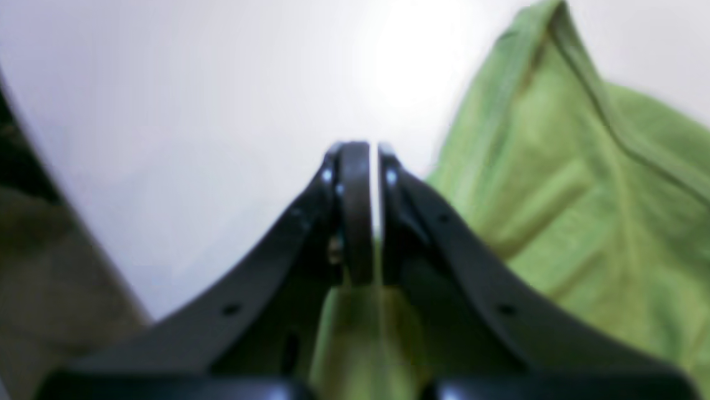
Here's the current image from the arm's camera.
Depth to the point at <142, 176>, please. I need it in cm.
~18.8 cm
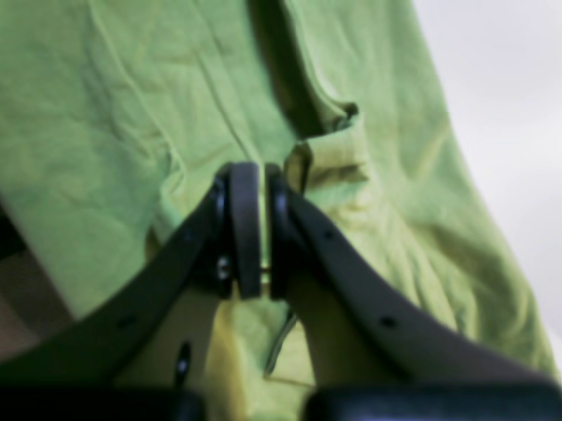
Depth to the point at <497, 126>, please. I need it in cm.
~19.1 cm
